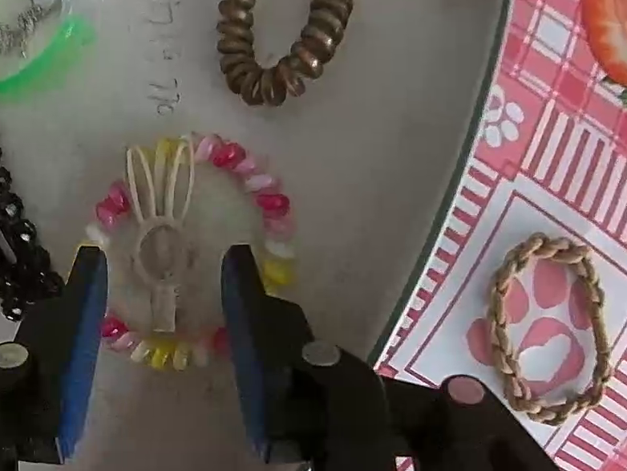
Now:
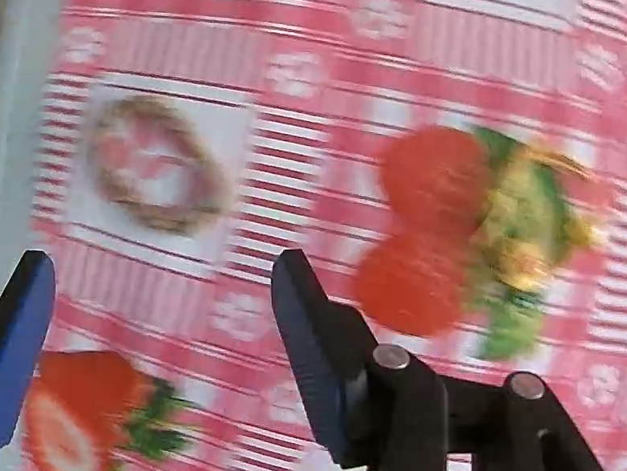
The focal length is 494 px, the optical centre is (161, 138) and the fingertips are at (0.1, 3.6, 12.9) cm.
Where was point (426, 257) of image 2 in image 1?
out of view
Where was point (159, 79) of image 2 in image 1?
[580, 215]
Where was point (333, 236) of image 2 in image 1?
out of view
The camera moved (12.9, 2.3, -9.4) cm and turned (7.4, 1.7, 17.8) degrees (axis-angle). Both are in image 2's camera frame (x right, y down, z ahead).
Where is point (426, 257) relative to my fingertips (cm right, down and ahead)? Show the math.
Match in image 1: out of view, so can't triangulate
Estimated depth ≈ 15.5 cm
Right of the camera ≈ 9.5 cm
Down from the camera ≈ 4.3 cm
From the fingertips = (right, down, depth) - fingertips = (9.5, 4.3, 15.5) - (0.1, 3.6, 12.9) = (9.4, 0.7, 2.6) cm
Between the fingers? no
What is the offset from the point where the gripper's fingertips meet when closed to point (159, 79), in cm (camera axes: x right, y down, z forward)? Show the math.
Match in image 1: (580, 215)
Lens distortion: too large to triangulate
Estimated depth ≈ 20.5 cm
Right of the camera = (x - centre x) · depth / focal length = (159 - 161) · 20.5 / 494 = -0.1 cm
Down from the camera = (y - centre y) · depth / focal length = (79 - 138) · 20.5 / 494 = -2.4 cm
From the fingertips = (right, down, depth) - fingertips = (-0.1, -2.4, 20.5) - (0.1, 3.6, 12.9) = (-0.2, -6.0, 7.6) cm
Between the fingers? no
